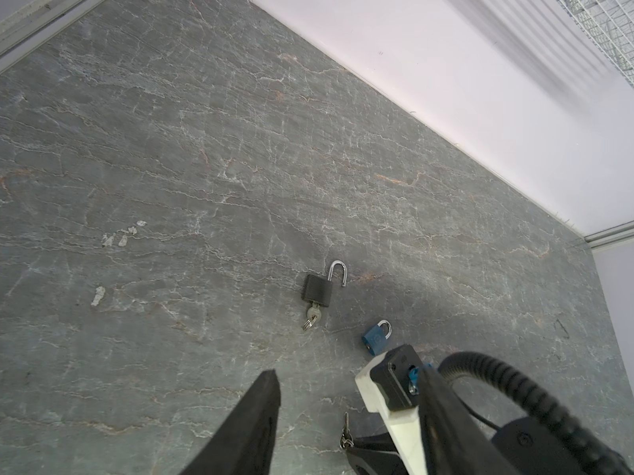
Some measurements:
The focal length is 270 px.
> is the camera less than 70cm away from the surface at (x=194, y=168)
Yes.
> I want to know how far the surface at (x=289, y=418) is from the black padlock seen at (x=316, y=291). [cm] Just the number.
11.9
> Find the distance between the surface at (x=163, y=196) and the camera. [cm] Just the number.
29.6
